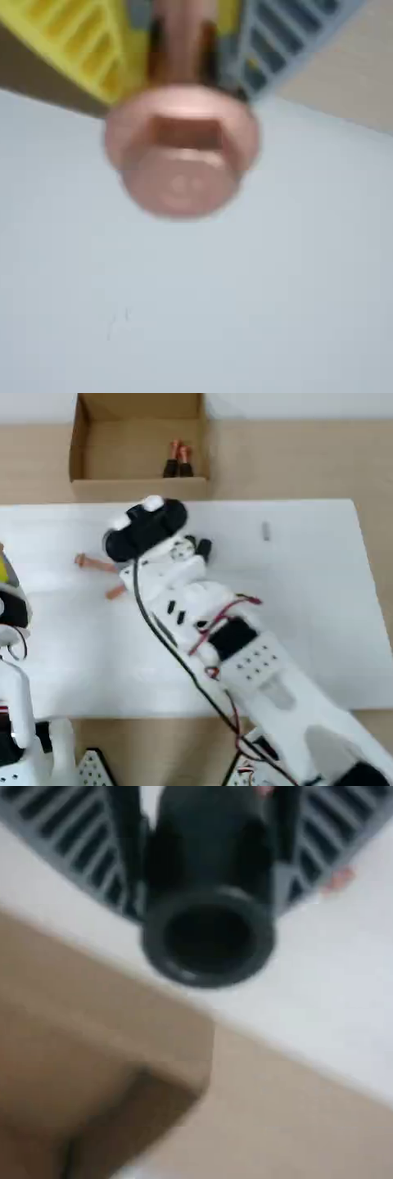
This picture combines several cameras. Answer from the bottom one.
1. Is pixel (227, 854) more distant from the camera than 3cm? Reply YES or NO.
YES.
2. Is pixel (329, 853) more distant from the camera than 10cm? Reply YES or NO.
NO.
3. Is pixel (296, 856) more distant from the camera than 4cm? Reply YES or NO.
YES.
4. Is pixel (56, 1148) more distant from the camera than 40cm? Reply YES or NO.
NO.
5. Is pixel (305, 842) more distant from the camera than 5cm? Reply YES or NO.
YES.
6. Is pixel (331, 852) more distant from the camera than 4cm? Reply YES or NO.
YES.
